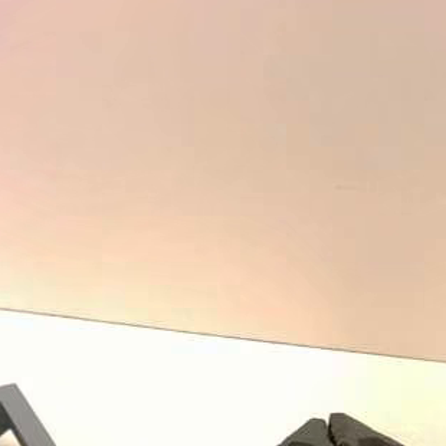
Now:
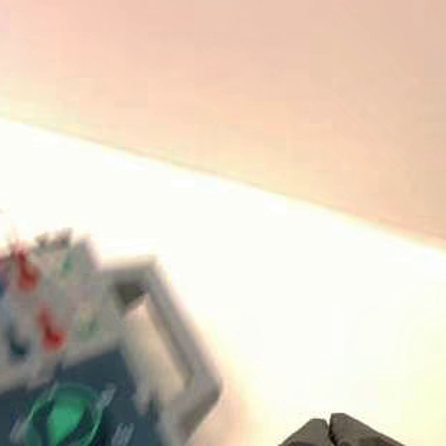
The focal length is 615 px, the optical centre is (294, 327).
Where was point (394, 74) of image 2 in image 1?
[240, 188]
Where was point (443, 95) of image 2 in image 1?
[288, 202]
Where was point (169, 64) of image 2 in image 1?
[30, 206]
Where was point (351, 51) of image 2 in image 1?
[198, 172]
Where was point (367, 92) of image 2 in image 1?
[219, 208]
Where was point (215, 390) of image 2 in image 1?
out of view
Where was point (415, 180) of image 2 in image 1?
[280, 286]
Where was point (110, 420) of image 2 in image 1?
out of view
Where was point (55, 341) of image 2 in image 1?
out of view
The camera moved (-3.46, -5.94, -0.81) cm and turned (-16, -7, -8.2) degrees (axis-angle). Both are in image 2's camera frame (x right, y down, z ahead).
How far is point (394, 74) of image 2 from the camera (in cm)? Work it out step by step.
Same point in image 1: (240, 188)
Lens distortion: small
Without the rotation = (240, 188) rotated by (16, 7, 8.2) degrees = (350, -11)
Shift in y = -11 - 74 = -85 px
Pixels from centre = -11 - 327 = -338 px
Depth = (focal length × move down - pixels from centre × move ahead) / shift = (615 × (-5.94) - (-338) × (-0.81)) / (-85) = (-3653.1 - 273.78) / (-85) = -3926.88 / (-85) = 46.2 cm
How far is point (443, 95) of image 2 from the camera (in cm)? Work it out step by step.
Same point in image 1: (288, 202)
Lens distortion: small
Without the rotation = (288, 202) rotated by (16, 7, 8.2) degrees = (400, 12)
Shift in y = 12 - 95 = -83 px
Pixels from centre = 12 - 327 = -315 px
Depth = (focal length × move down - pixels from centre × move ahead) / shift = (615 × (-5.94) - (-315) × (-0.81)) / (-83) = (-3653.1 - 255.15) / (-83) = -3908.25 / (-83) = 47.1 cm
